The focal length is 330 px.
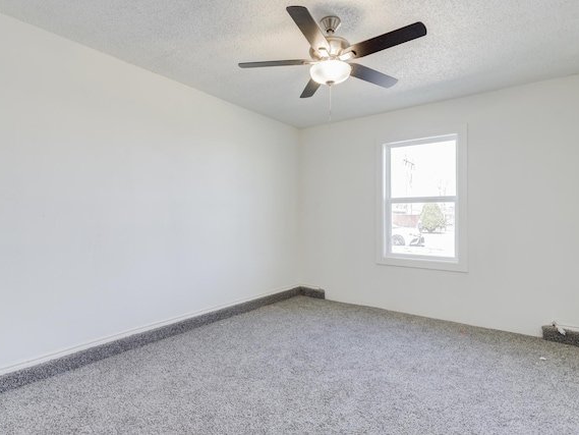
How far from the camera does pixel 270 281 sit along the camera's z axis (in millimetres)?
4212

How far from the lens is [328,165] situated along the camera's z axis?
439 centimetres

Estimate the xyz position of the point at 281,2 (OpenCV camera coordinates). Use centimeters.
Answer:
(-5, -127, 192)

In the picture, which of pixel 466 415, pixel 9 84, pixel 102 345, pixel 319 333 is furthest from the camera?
pixel 319 333

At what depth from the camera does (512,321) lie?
3.08 m

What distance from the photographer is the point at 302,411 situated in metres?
1.87

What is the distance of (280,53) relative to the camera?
253cm

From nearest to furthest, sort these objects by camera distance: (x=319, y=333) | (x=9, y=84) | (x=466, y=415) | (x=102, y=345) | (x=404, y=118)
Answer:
1. (x=466, y=415)
2. (x=9, y=84)
3. (x=102, y=345)
4. (x=319, y=333)
5. (x=404, y=118)

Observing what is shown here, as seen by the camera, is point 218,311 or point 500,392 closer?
point 500,392

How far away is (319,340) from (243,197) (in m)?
1.83

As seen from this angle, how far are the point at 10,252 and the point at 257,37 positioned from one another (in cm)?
219

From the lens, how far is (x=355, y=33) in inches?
87.9

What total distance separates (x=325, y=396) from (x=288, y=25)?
2.38 m

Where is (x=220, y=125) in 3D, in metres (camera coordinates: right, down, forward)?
(-0.75, -1.00, 3.59)

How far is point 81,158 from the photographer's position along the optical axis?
2514mm

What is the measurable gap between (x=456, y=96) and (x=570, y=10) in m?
1.39

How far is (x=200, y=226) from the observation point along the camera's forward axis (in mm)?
3391

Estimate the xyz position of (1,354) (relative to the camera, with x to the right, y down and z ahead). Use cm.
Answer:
(-183, 87, 213)

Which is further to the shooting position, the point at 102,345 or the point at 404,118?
the point at 404,118

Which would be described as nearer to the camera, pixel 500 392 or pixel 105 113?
pixel 500 392

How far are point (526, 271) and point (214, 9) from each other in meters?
3.38

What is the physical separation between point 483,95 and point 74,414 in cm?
416

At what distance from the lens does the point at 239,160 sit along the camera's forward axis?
3.82 meters
